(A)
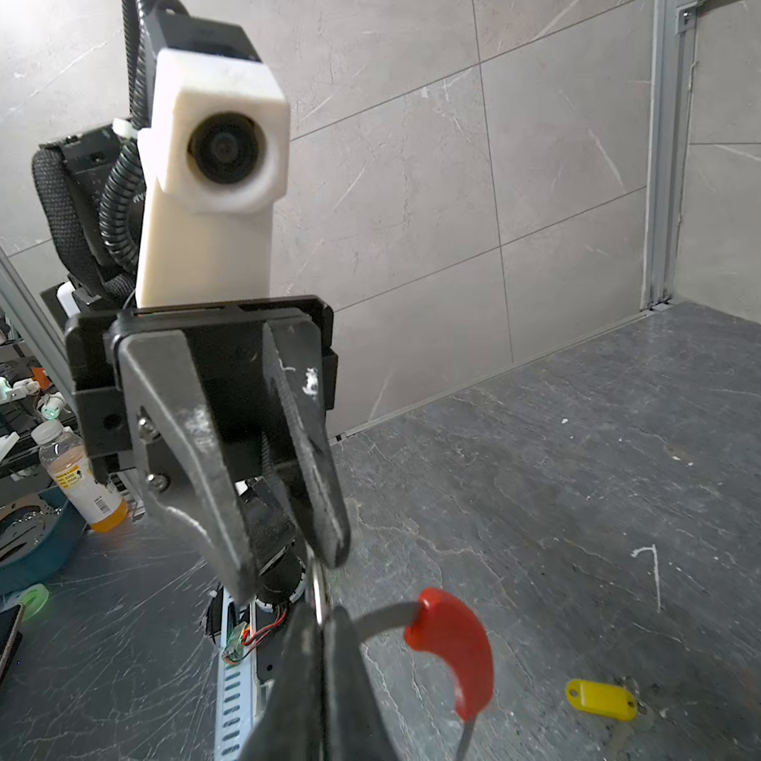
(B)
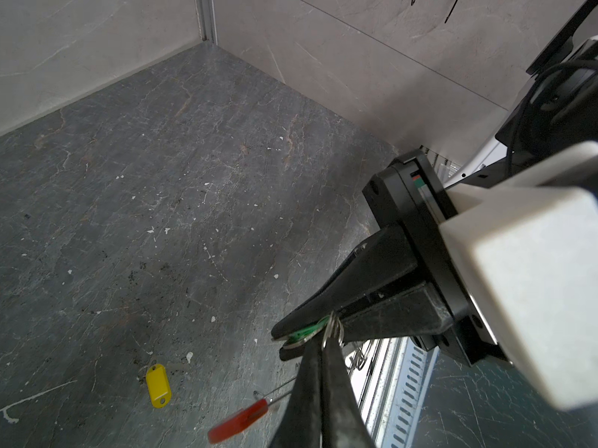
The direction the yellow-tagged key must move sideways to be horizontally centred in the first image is left.
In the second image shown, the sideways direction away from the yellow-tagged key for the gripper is right.
